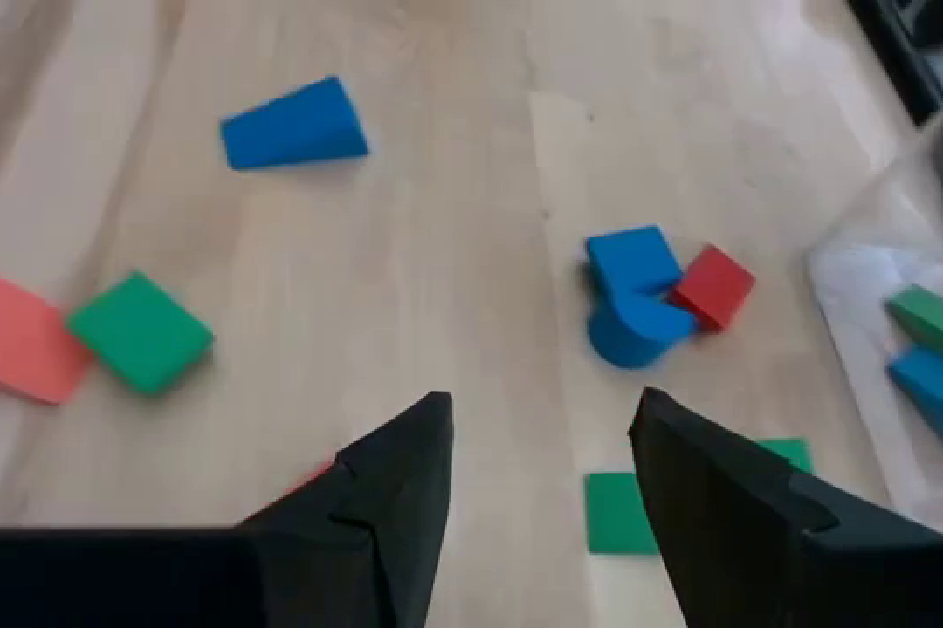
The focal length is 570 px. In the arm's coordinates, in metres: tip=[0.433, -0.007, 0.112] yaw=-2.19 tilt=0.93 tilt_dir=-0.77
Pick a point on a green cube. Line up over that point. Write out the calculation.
Green cube: at (145, 337)
Where the gripper would land: (463, 533)
Offset right in the image ≈ -0.115 m
Offset up in the image ≈ 0.053 m
Image right, in the arm's axes = (cos(yaw), sin(yaw)) = (cos(-2.19), sin(-2.19)) = (-0.580, -0.814)
Image up, in the arm's axes = (-sin(yaw), cos(yaw)) = (0.814, -0.580)
Move = offset right * image right + offset up * image up = -0.115 * (-0.580, -0.814) + 0.053 * (0.814, -0.580) = (0.110, 0.063) m
Goal = tip + move = (0.433, -0.007) + (0.110, 0.063) = (0.543, 0.056) m
Length of the move = sqrt(0.110^2 + 0.063^2) = 0.127 m
Lined up to begin with (within 0.02 m)? 0.127 >= 0.02, so no
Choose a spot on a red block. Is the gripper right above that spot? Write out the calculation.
Red block: at (711, 290)
Where the gripper would land: (463, 533)
Offset right in the image ≈ 0.110 m
Offset up in the image ≈ 0.106 m
Image right, in the arm's axes = (cos(yaw), sin(yaw)) = (cos(-2.19), sin(-2.19)) = (-0.580, -0.814)
Image up, in the arm's axes = (-sin(yaw), cos(yaw)) = (0.814, -0.580)
Move = offset right * image right + offset up * image up = 0.110 * (-0.580, -0.814) + 0.106 * (0.814, -0.580) = (0.022, -0.151) m
Goal = tip + move = (0.433, -0.007) + (0.022, -0.151) = (0.455, -0.158) m
Length of the move = sqrt(0.022^2 + (-0.151)^2) = 0.153 m
Lined up (within 0.02 m)? 0.153 >= 0.02, so no
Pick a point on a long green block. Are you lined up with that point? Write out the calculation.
Long green block: at (940, 323)
Where the gripper would land: (463, 533)
Offset right in the image ≈ 0.248 m
Offset up in the image ≈ 0.110 m
Image right, in the arm's axes = (cos(yaw), sin(yaw)) = (cos(-2.19), sin(-2.19)) = (-0.580, -0.814)
Image up, in the arm's axes = (-sin(yaw), cos(yaw)) = (0.814, -0.580)
Move = offset right * image right + offset up * image up = 0.248 * (-0.580, -0.814) + 0.110 * (0.814, -0.580) = (-0.054, -0.266) m
Goal = tip + move = (0.433, -0.007) + (-0.054, -0.266) = (0.379, -0.273) m
Length of the move = sqrt((-0.054)^2 + (-0.266)^2) = 0.271 m
Lined up (within 0.02 m)? 0.271 >= 0.02, so no
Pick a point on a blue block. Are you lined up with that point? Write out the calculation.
Blue block: at (301, 129)
Where the gripper would land: (463, 533)
Offset right in the image ≈ -0.084 m
Offset up in the image ≈ 0.166 m
Image right, in the arm's axes = (cos(yaw), sin(yaw)) = (cos(-2.19), sin(-2.19)) = (-0.580, -0.814)
Image up, in the arm's axes = (-sin(yaw), cos(yaw)) = (0.814, -0.580)
Move = offset right * image right + offset up * image up = -0.084 * (-0.580, -0.814) + 0.166 * (0.814, -0.580) = (0.184, -0.028) m
Goal = tip + move = (0.433, -0.007) + (0.184, -0.028) = (0.617, -0.035) m
Length of the move = sqrt(0.184^2 + (-0.028)^2) = 0.186 m
Lined up (within 0.02 m)? 0.186 >= 0.02, so no
